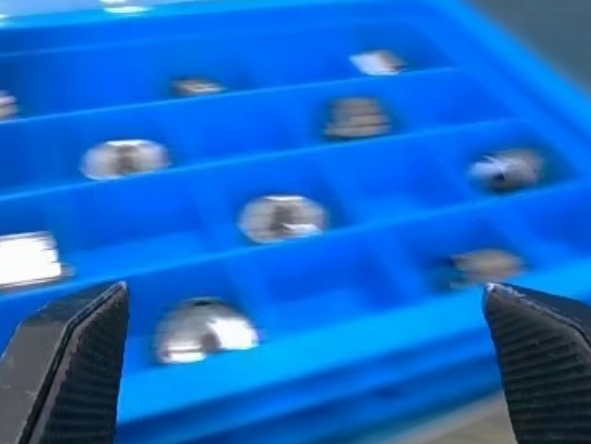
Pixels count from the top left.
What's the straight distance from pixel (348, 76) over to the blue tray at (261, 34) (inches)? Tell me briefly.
Pixel (348, 76) and the blue tray at (261, 34) sit about 2.0 in from each other.
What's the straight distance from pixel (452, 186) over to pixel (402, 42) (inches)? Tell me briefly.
Pixel (452, 186) and pixel (402, 42) sit about 4.5 in from each other.
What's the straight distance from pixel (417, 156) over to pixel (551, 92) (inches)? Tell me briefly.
Pixel (417, 156) and pixel (551, 92) sit about 2.7 in from each other.
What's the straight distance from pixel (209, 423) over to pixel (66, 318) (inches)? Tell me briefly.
Pixel (209, 423) and pixel (66, 318) sit about 3.7 in from each other.
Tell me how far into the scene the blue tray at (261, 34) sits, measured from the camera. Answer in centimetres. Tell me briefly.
Looking through the camera, the blue tray at (261, 34) is about 31.9 cm away.
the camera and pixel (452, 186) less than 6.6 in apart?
No
